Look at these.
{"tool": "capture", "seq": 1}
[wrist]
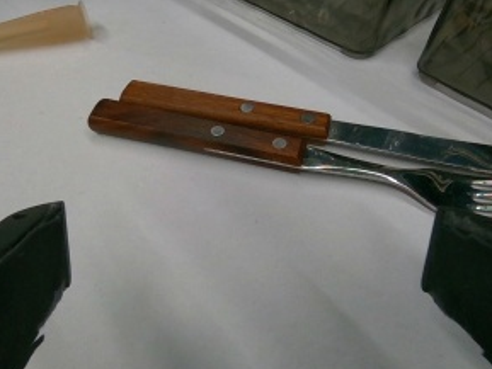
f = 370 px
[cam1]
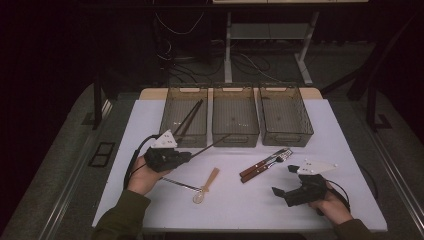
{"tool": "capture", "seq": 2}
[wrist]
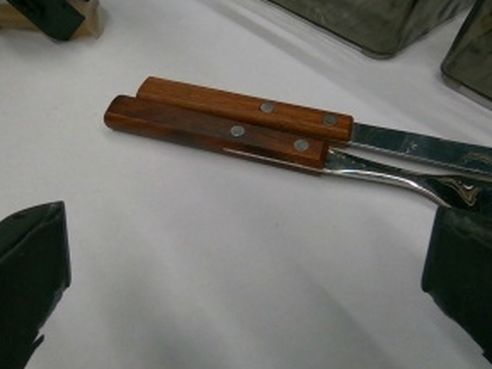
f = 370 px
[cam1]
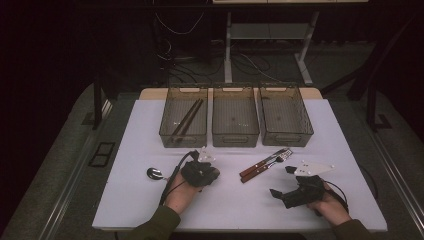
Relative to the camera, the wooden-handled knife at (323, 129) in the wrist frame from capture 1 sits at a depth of 6.2 inches.
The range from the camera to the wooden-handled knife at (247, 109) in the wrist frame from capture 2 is 6.3 inches.
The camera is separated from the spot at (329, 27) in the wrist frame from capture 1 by 8.0 inches.
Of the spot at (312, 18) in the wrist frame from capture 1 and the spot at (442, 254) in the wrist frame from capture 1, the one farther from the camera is the spot at (312, 18) in the wrist frame from capture 1.
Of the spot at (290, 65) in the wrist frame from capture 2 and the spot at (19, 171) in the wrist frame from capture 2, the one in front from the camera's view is the spot at (19, 171) in the wrist frame from capture 2.
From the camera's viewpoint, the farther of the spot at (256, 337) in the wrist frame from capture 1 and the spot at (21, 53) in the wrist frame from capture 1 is the spot at (21, 53) in the wrist frame from capture 1.
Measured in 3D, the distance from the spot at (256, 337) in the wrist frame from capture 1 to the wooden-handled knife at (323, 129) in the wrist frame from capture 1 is 3.4 inches.
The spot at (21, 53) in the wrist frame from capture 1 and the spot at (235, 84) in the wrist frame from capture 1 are 5.2 inches apart.
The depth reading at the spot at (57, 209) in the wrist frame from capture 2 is 2.9 inches.
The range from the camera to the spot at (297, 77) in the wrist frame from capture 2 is 7.5 inches.
